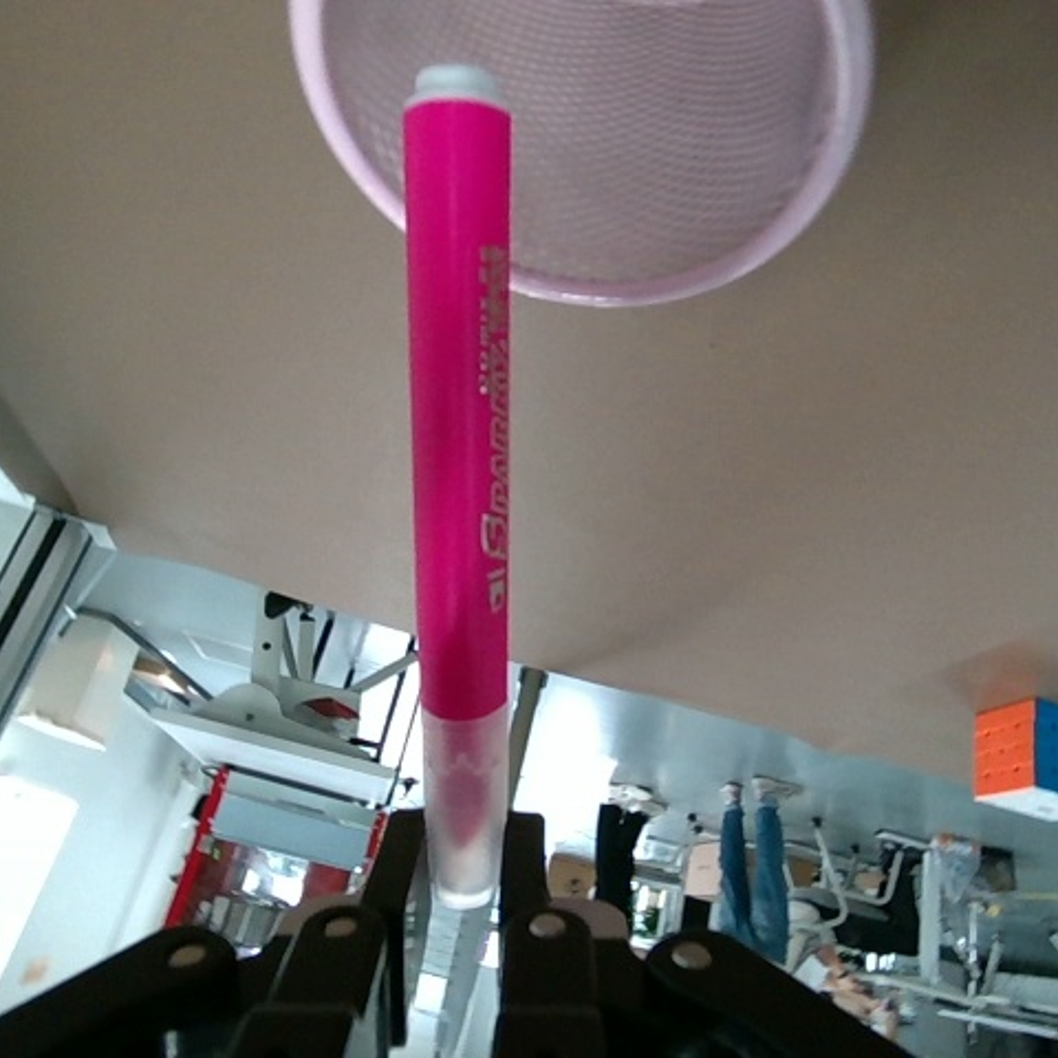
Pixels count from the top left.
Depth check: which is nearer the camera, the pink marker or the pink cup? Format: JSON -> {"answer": "pink marker"}
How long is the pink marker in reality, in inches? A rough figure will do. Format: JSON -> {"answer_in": 5}
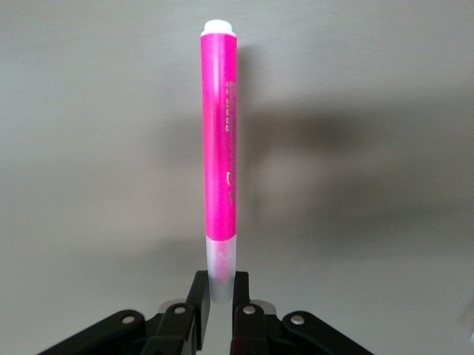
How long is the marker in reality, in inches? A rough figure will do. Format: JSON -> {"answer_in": 5}
